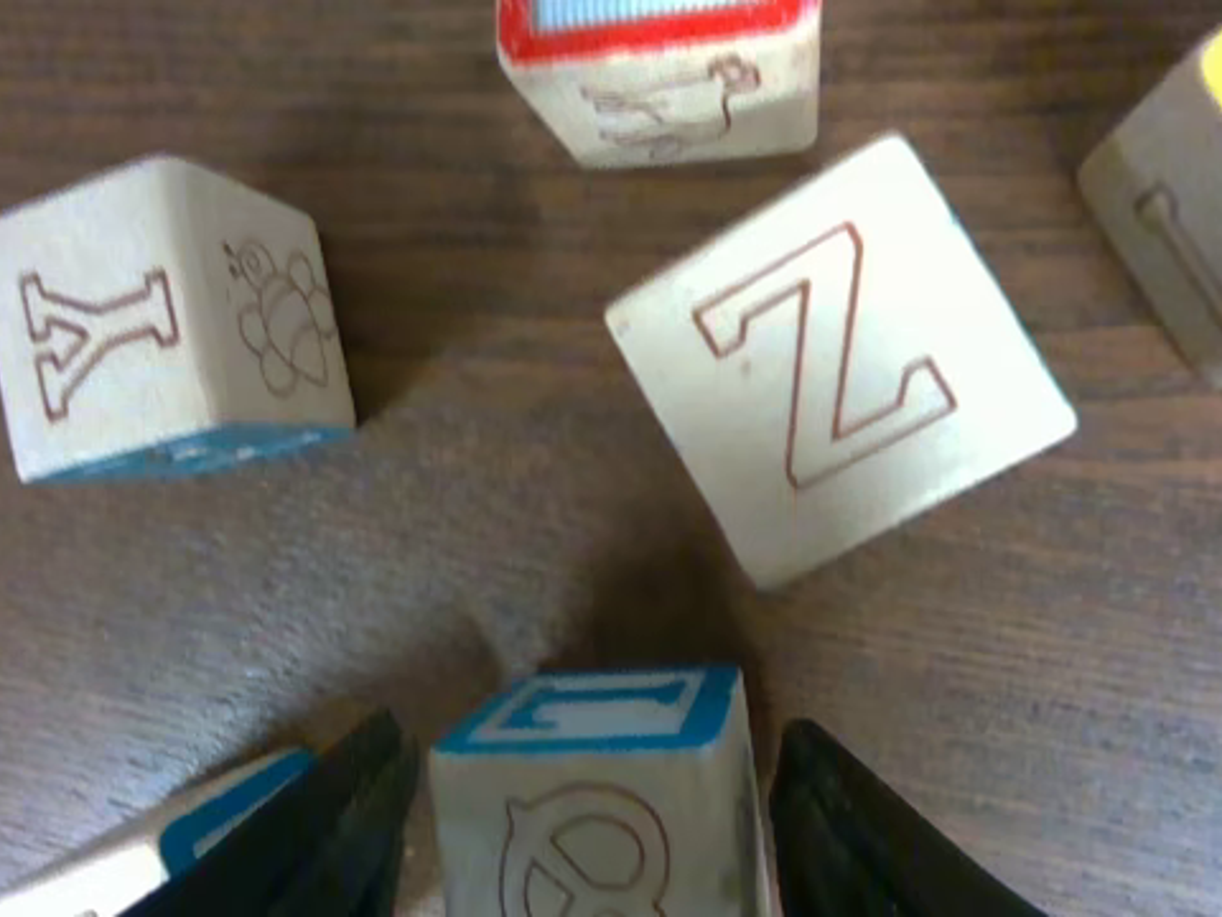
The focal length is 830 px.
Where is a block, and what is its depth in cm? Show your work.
Location: (851, 390)
Endpoints: (681, 453), (990, 277)
Size in pixels = √((990 - 681)² + (453 - 277)²) = 356 px
Real size ≈ 3.0 cm
Distance = focal length · real size / size in pixels = 830 · 3.0 / 356 = 7.0 cm
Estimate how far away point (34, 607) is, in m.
0.133
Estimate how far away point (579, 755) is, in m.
0.077
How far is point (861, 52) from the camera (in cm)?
10.0
